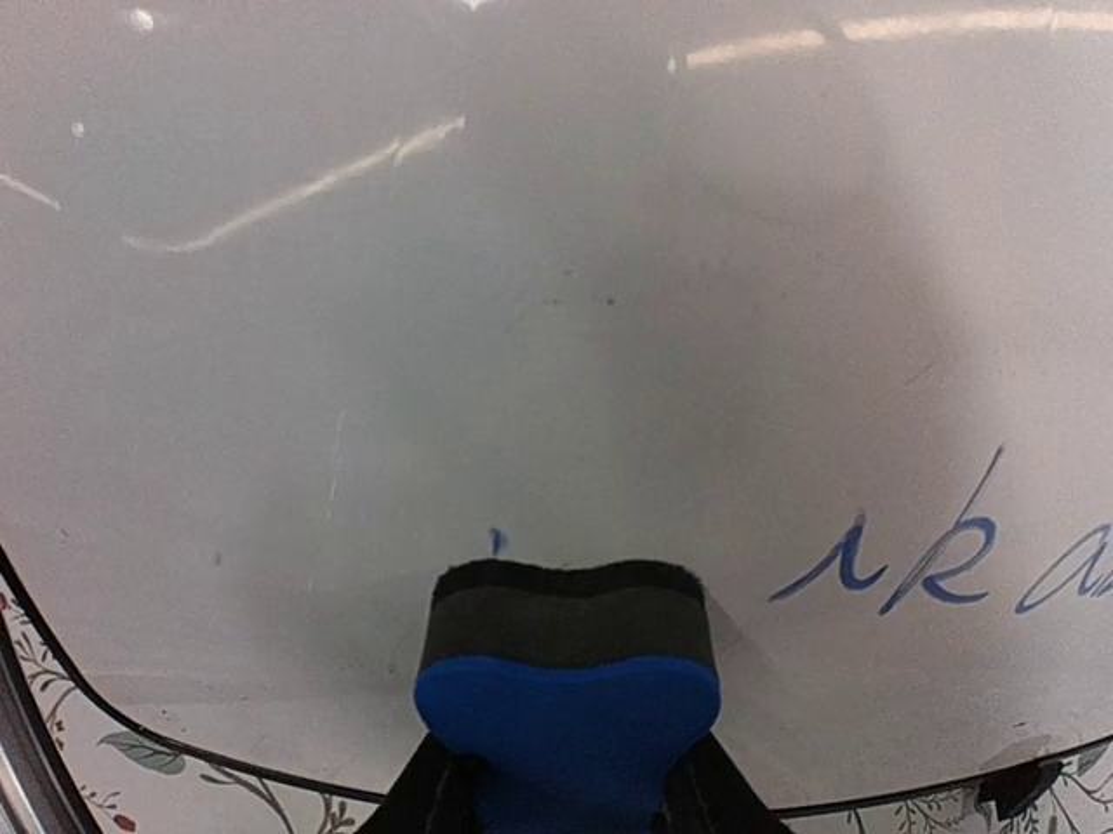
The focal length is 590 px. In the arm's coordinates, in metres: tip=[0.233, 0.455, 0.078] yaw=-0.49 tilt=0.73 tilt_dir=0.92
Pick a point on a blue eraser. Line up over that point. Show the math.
Blue eraser: pixel (566, 687)
Spot straight below the gripper: (567, 717)
Gap right in the image ≈ -0.005 m
Gap up in the image ≈ 0.011 m
Image right, in the arm's axes = (cos(yaw), sin(yaw)) = (cos(-0.49), sin(-0.49)) = (0.882, -0.471)
Image up, in the arm's axes = (-sin(yaw), cos(yaw)) = (0.471, 0.882)
Move = gap right · image right + gap up · image up = -0.005 · (0.882, -0.471) + 0.011 · (0.471, 0.882) = (0.001, 0.012) m
Target = tip + move = (0.233, 0.455) + (0.001, 0.012) = (0.234, 0.467) m
Distance to move = √(0.001² + 0.012²) = 0.012 m
Already lined up (within 0.02 m)? 0.012 < 0.02, so yes
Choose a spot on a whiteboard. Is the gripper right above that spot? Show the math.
Whiteboard: pixel (524, 296)
Spot straight below the gripper: (567, 717)
Gap right in the image ≈ -0.010 m
Gap up in the image ≈ 0.055 m
Image right, in the arm's axes = (cos(yaw), sin(yaw)) = (cos(-0.49), sin(-0.49)) = (0.882, -0.471)
Image up, in the arm's axes = (-sin(yaw), cos(yaw)) = (0.471, 0.882)
Move = gap right · image right + gap up · image up = -0.010 · (0.882, -0.471) + 0.055 · (0.471, 0.882) = (0.017, 0.053) m
Target = tip + move = (0.233, 0.455) + (0.017, 0.053) = (0.250, 0.508) m
Distance to move = √(0.017² + 0.053²) = 0.056 m
Lined up (within 0.02 m)? 0.056 ≥ 0.02, so no
